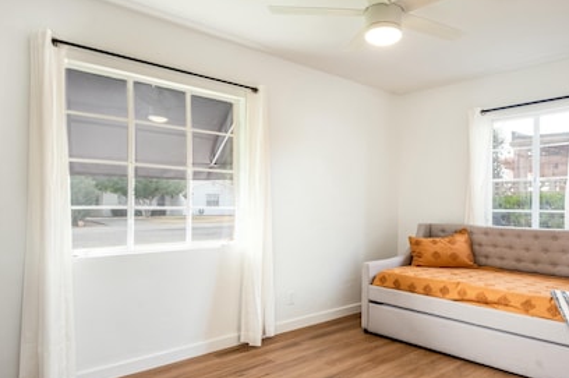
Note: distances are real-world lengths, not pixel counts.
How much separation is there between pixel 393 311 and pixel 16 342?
2.72 metres

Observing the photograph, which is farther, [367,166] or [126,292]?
[367,166]

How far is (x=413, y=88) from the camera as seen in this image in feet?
15.4

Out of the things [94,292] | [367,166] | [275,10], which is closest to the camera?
[275,10]

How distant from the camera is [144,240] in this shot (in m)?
3.15

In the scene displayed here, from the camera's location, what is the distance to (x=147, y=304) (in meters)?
3.05

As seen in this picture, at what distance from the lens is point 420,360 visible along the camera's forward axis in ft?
9.98

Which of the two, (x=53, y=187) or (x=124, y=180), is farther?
(x=124, y=180)

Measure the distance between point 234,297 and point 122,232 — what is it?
1.05 m

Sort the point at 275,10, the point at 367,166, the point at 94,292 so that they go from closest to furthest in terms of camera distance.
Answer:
the point at 275,10, the point at 94,292, the point at 367,166

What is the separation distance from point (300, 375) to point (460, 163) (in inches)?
111

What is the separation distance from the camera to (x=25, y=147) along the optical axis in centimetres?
265

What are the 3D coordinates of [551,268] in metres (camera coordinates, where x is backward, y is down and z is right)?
(-3.36, 0.71, 2.37)

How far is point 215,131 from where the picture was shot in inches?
138

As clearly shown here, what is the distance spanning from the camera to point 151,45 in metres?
3.14

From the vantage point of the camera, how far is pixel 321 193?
4.16m

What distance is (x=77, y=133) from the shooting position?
9.56 ft

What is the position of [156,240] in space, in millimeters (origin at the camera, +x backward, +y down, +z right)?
(-3209, 398, -951)

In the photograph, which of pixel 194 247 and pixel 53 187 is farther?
pixel 194 247

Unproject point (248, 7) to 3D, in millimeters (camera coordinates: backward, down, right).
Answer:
(-2917, -1252, -230)

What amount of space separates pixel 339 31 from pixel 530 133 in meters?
2.22

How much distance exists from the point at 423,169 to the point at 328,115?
1.37 metres

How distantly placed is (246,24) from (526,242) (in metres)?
3.11
